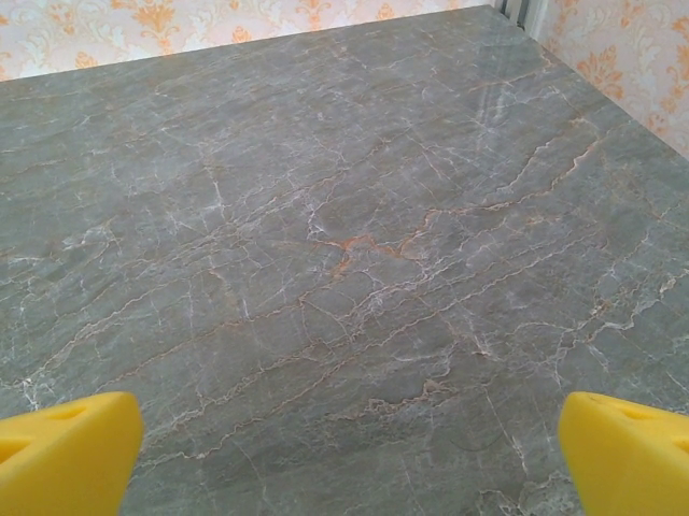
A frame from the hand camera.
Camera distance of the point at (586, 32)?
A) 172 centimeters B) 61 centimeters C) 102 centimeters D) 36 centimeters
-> D) 36 centimeters
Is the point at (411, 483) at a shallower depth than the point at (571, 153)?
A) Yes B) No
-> A) Yes
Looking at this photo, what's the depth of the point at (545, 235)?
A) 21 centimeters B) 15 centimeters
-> A) 21 centimeters
